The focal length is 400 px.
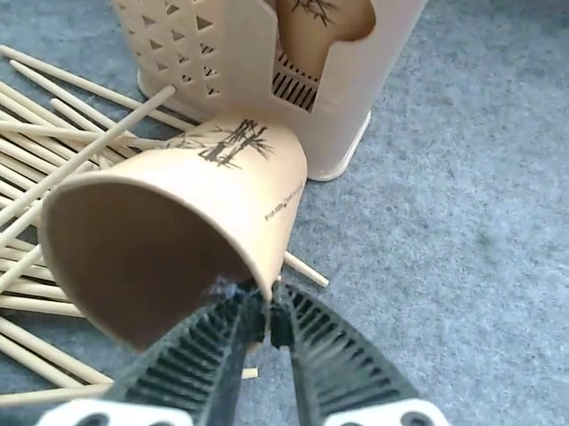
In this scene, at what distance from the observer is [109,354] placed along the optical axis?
0.649 ft

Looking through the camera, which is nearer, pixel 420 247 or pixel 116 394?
pixel 116 394

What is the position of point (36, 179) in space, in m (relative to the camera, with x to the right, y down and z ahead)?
(-0.142, -0.019, 0.221)

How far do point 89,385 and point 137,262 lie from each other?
78 mm

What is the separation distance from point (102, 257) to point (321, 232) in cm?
12.3

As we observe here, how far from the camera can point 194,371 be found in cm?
8.8

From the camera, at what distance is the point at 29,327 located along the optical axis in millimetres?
197

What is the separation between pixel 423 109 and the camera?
0.278 metres

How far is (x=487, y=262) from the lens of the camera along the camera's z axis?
0.795ft

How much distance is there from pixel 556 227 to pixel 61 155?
30.4 centimetres

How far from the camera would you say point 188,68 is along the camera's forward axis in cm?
21.2

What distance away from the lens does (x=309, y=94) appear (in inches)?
7.45

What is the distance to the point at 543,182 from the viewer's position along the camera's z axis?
269mm

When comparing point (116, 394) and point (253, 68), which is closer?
point (116, 394)

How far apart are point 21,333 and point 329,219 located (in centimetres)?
16.8

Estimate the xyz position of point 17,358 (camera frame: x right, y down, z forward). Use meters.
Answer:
(-0.131, 0.069, 0.189)

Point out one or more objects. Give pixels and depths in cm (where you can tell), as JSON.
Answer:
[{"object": "tilted paper cup", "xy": [178, 231]}, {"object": "basket", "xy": [356, 81], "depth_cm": 16.5}]

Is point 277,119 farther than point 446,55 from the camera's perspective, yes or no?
No
